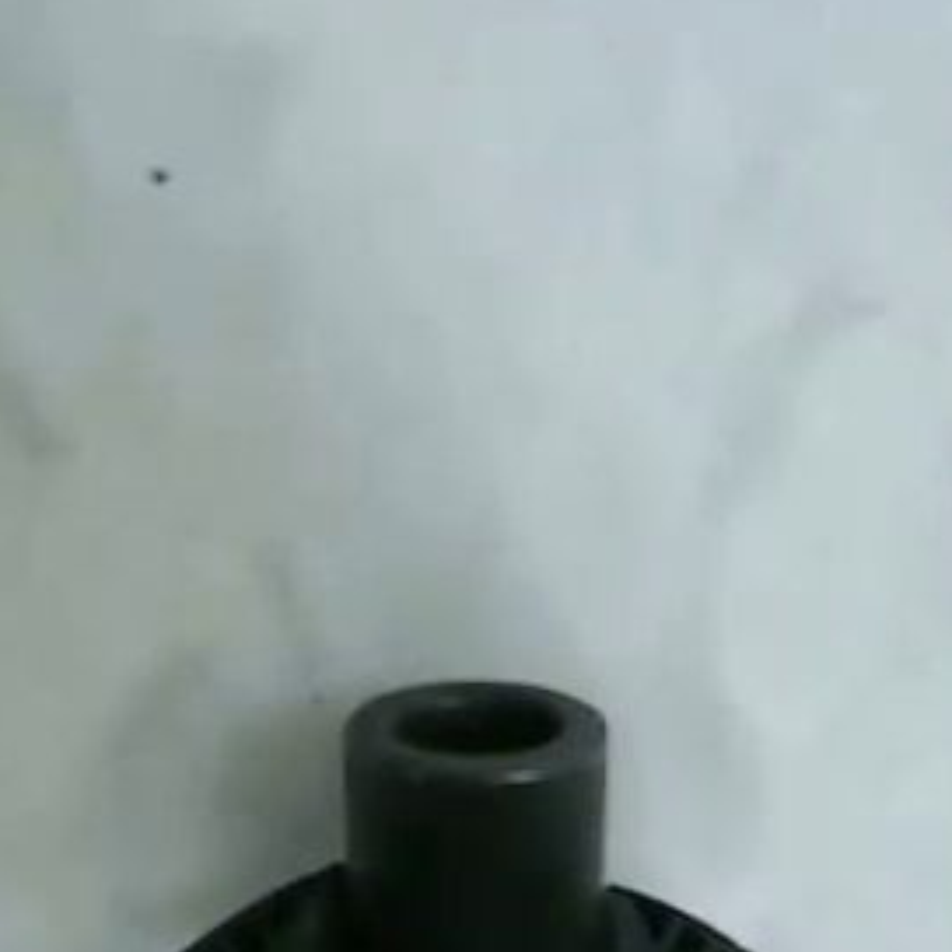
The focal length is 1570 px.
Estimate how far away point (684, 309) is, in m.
0.136
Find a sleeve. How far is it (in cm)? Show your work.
Position in the image: (477, 803)
Edge pixels: (355, 948), (600, 948)
Span in the image = 600 - 355 = 245 px
True span: about 1.9 cm
Depth = focal length * true span / span in the image = 1570 * 1.9 / 245 = 12.2 cm
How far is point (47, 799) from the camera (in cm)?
14.4
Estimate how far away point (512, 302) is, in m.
0.134
